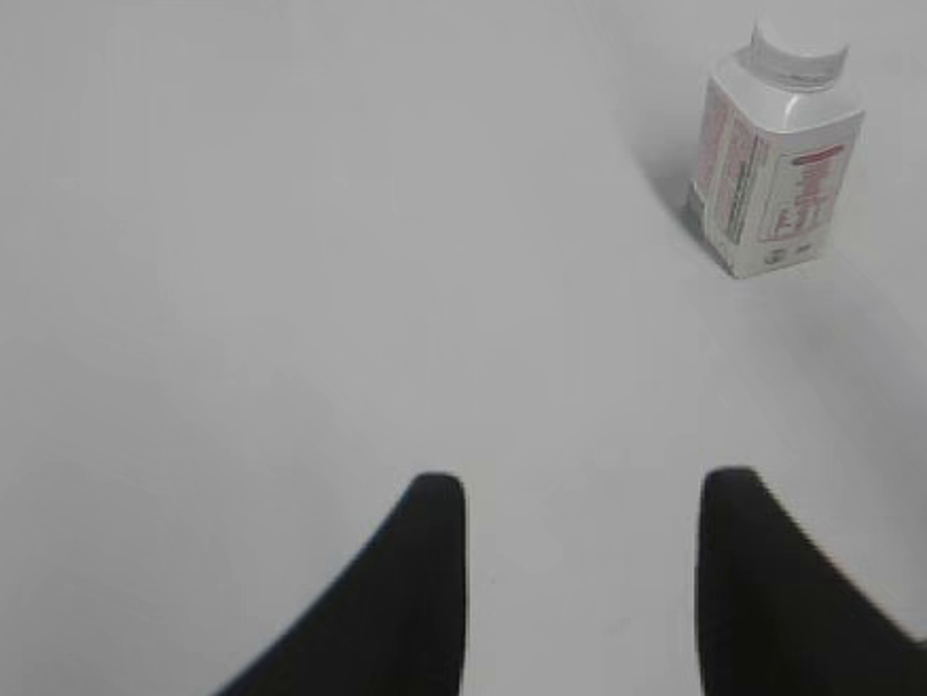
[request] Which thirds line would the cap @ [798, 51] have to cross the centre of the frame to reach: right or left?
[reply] left
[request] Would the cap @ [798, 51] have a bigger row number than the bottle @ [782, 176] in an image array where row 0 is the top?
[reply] no
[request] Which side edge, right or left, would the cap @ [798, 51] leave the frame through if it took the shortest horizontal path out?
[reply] right
